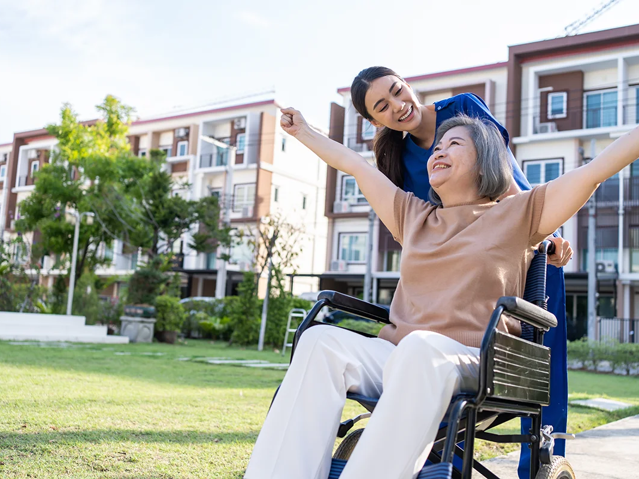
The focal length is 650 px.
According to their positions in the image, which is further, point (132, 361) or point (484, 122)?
point (132, 361)

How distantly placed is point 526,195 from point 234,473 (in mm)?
1564

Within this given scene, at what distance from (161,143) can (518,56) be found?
19012mm

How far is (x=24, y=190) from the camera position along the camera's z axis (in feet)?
132

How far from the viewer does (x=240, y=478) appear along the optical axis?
2.51 meters

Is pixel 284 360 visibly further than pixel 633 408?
Yes

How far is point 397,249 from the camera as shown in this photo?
2596 centimetres

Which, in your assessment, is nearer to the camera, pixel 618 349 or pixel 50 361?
pixel 50 361

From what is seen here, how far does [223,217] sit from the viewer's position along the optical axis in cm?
2216

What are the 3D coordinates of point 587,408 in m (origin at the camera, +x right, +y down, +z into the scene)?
(2.36, 1.48, 5.69)

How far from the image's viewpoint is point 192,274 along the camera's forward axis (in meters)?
32.7

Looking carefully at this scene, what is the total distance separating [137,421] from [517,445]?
2.27m

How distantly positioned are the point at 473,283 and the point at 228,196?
24627mm

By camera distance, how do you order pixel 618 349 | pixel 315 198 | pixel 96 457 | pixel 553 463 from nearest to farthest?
pixel 553 463
pixel 96 457
pixel 618 349
pixel 315 198

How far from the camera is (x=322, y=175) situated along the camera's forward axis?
36.7m

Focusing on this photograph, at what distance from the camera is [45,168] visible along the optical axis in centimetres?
2323

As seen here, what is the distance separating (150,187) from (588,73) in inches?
642

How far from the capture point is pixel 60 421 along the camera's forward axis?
3.36m

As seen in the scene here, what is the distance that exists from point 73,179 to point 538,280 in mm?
24273

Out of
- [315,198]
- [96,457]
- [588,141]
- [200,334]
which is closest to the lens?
[96,457]

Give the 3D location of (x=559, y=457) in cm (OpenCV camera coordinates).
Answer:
(75, 68, 202)

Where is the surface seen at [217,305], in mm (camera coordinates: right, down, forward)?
(-3232, 2101, 20737)

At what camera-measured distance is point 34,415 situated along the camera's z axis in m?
3.49
